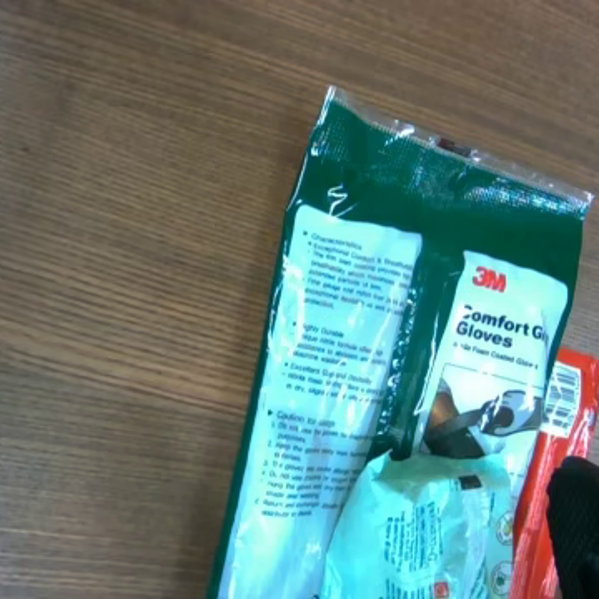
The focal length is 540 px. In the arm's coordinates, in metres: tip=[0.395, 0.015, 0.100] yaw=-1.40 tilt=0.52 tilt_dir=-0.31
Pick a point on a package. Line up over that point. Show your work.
Package: pixel (428, 260)
Spot straight below the gripper: (192, 391)
Gap right in the picture ~ 0.090 m
Gap up in the picture ~ 0.051 m
Picture right, in the arm's axes = (cos(yaw), sin(yaw)) = (cos(-1.40), sin(-1.40)) = (0.170, -0.985)
Picture up, in the arm's axes = (-sin(yaw), cos(yaw)) = (0.985, 0.170)
Move = gap right * picture right + gap up * picture up = 0.090 * (0.170, -0.985) + 0.051 * (0.985, 0.170) = (0.066, -0.080) m
Goal = tip + move = (0.395, 0.015) + (0.066, -0.080) = (0.461, -0.065) m
Distance to move = sqrt(0.066**2 + (-0.080)**2) = 0.104 m
Lined up to begin with (within 0.02 m)? 0.104 >= 0.02, so no
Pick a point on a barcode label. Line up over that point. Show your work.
Barcode label: pixel (564, 381)
Spot straight below the gripper: (192, 391)
Gap right in the picture ~ 0.163 m
Gap up in the picture ~ 0.000 m
Picture right, in the arm's axes = (cos(yaw), sin(yaw)) = (cos(-1.40), sin(-1.40)) = (0.170, -0.985)
Picture up, in the arm's axes = (-sin(yaw), cos(yaw)) = (0.985, 0.170)
Move = gap right * picture right + gap up * picture up = 0.163 * (0.170, -0.985) + 0.000 * (0.985, 0.170) = (0.028, -0.161) m
Goal = tip + move = (0.395, 0.015) + (0.028, -0.161) = (0.423, -0.146) m
Distance to move = sqrt(0.028**2 + (-0.161)**2) = 0.163 m
Lined up to begin with (within 0.02 m)? 0.163 >= 0.02, so no
